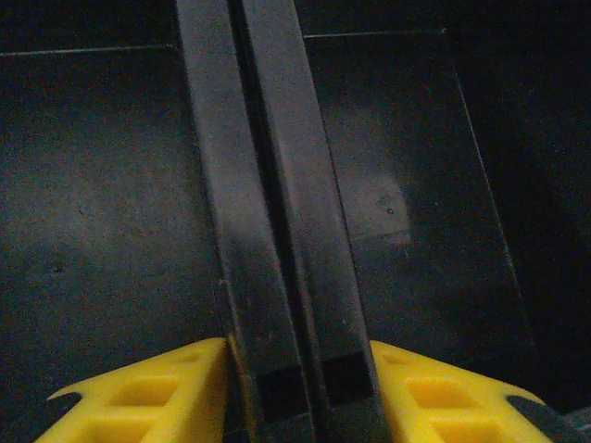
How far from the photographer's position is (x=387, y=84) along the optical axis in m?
0.157

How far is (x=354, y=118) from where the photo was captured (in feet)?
0.495

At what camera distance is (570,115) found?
0.121 m

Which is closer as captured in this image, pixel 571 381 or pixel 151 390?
pixel 151 390

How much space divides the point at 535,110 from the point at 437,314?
0.273 ft

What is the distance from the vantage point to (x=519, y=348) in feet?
0.481

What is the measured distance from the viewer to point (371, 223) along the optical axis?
0.471 ft

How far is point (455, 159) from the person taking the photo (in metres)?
0.157

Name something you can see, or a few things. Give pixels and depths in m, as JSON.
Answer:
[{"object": "double wall", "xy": [277, 231], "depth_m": 0.060}]

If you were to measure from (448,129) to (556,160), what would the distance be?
44 mm

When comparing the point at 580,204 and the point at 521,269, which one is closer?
the point at 580,204

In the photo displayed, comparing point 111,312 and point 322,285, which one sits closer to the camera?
point 322,285

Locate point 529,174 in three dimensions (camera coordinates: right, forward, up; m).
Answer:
(0.089, 0.139, 0.018)

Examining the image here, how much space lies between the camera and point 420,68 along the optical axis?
162 mm

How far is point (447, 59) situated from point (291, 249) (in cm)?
15.0

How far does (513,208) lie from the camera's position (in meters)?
0.148

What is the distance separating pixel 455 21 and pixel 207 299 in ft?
0.515

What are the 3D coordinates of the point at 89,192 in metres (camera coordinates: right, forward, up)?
(-0.071, 0.124, 0.010)
